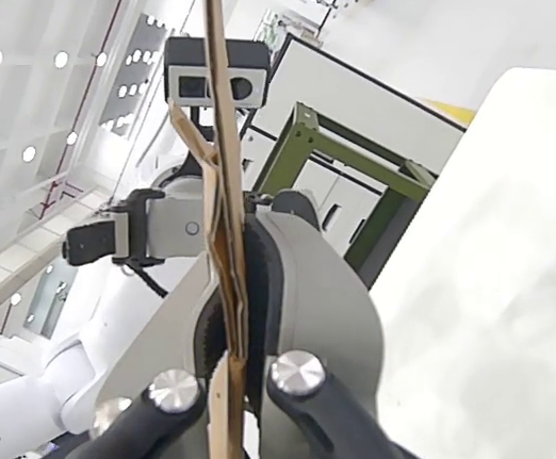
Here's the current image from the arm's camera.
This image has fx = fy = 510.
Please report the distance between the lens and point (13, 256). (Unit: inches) Approximately 262in.
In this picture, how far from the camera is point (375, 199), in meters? Approximately 1.78m.
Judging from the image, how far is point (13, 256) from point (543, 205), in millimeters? Approximately 7320mm.
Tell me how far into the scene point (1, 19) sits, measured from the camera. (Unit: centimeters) Approximately 520cm.
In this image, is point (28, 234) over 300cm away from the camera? Yes.
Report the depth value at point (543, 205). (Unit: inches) Approximately 16in.
